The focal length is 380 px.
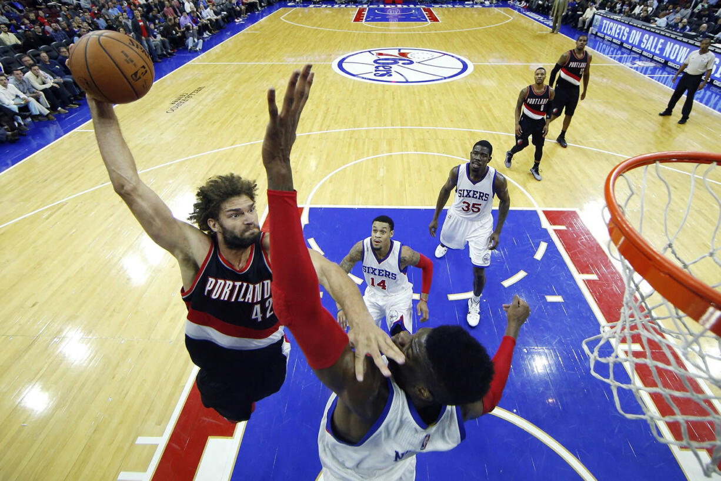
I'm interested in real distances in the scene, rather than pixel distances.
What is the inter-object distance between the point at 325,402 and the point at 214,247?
1.92 m

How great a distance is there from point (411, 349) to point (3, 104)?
11.2 meters

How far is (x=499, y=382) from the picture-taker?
6.81ft

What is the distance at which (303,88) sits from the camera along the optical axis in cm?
112

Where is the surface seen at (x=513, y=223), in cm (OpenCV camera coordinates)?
(231, -26, 575)

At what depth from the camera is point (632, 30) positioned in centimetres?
1438

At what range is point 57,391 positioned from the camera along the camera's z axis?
373cm

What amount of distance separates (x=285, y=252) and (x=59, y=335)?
4.58m

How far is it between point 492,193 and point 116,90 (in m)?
3.63

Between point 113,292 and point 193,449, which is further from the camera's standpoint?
point 113,292

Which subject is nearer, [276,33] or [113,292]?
[113,292]

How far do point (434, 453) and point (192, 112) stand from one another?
31.3 ft

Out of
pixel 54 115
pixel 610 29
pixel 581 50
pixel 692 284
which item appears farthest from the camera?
pixel 610 29

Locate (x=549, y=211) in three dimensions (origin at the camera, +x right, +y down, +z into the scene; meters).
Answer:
(3.00, -0.47, 6.03)

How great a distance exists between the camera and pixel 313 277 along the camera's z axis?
1163 millimetres

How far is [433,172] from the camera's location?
709cm

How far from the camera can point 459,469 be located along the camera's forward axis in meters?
3.05

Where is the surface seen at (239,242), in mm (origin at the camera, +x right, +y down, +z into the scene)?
(-760, 11, 2393)

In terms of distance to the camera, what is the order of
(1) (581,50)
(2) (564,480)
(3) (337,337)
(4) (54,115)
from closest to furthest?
(3) (337,337) < (2) (564,480) < (1) (581,50) < (4) (54,115)

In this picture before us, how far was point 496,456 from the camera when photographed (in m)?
3.12

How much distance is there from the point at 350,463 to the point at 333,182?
5.48 m

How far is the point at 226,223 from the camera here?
2.44m

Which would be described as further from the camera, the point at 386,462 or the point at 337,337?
the point at 386,462
